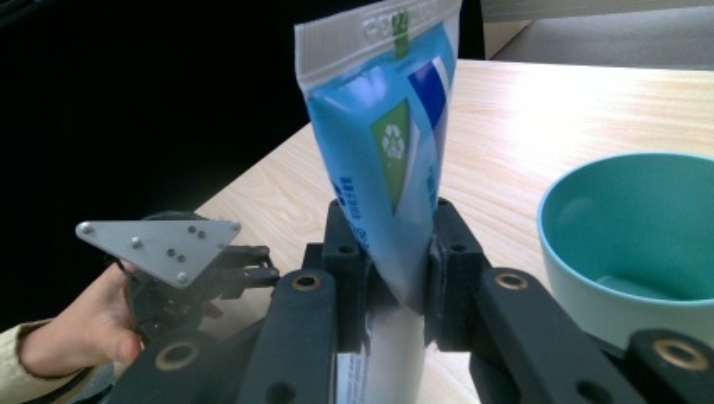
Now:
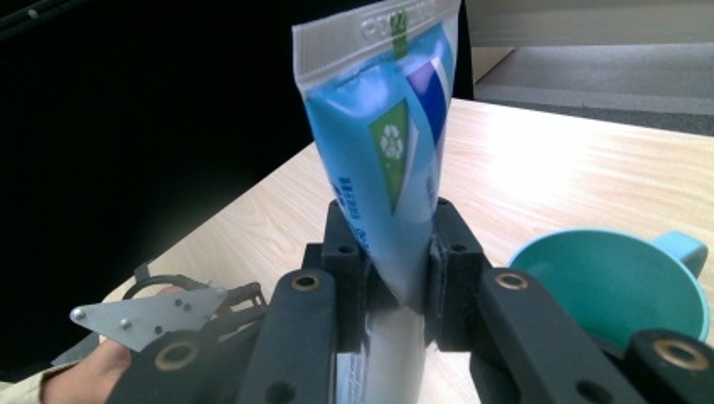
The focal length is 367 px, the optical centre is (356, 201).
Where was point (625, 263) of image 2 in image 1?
[679, 190]
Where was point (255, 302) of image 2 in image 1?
[262, 266]
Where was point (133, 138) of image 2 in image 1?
[142, 123]
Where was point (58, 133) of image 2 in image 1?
[67, 119]
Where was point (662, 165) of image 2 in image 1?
[706, 106]
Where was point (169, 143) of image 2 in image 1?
[177, 128]
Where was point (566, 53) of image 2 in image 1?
[583, 26]
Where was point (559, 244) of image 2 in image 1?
[600, 174]
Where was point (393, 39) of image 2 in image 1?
moved
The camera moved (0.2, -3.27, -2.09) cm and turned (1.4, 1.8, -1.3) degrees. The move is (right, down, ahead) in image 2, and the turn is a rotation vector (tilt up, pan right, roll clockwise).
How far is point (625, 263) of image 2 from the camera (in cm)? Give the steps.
Match in image 1: (679, 190)
Lens distortion: small
With the camera's turn undone = (679, 190) rotated by (-1.4, -1.8, 1.3) degrees = (659, 206)
Disparity in y = 206 - 263 = -57 px
Pixels from centre = 206 - 201 = 5 px
Depth = (focal length * move down - pixels from centre * move ahead) / disparity = (367 * (-3.27) - 5 * (-2.09)) / (-57) = (-1200.09 - (-10.45)) / (-57) = -1189.64 / (-57) = 20.9 cm
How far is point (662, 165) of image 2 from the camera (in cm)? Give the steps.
Match in image 1: (706, 106)
Lens distortion: small
With the camera's turn undone = (706, 106) rotated by (-1.4, -1.8, 1.3) degrees = (685, 126)
Disparity in y = 126 - 165 = -39 px
Pixels from centre = 126 - 201 = -75 px
Depth = (focal length * move down - pixels from centre * move ahead) / disparity = (367 * (-3.27) - (-75) * (-2.09)) / (-39) = (-1200.09 - 156.75) / (-39) = -1356.84 / (-39) = 34.8 cm
